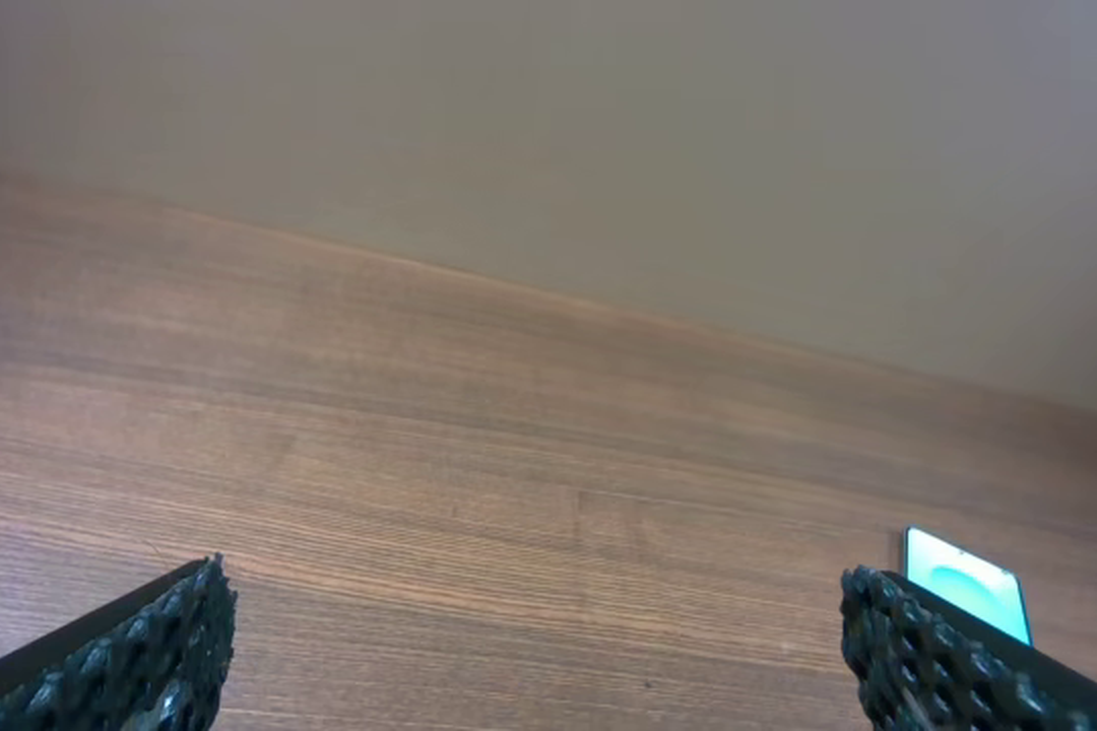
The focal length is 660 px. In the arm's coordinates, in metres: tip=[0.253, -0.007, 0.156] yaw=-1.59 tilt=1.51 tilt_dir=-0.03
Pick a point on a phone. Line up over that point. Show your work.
Phone: pixel (949, 571)
Spot straight below the gripper: below the picture
Gap right in the picture ≈ 0.293 m
Gap up in the picture ≈ 0.220 m
Picture right, in the arm's axes = (cos(yaw), sin(yaw)) = (cos(-1.59), sin(-1.59)) = (-0.019, -1.000)
Picture up, in the arm's axes = (-sin(yaw), cos(yaw)) = (1.000, -0.019)
Move = gap right × picture right + gap up × picture up = 0.293 × (-0.019, -1.000) + 0.220 × (1.000, -0.019) = (0.214, -0.297) m
Target = tip + move = (0.253, -0.007) + (0.214, -0.297) = (0.467, -0.304) m
Length of the move = √(0.214² + (-0.297)²) = 0.366 m
Lined up before the move (within 0.02 m)? 0.366 ≥ 0.02, so no
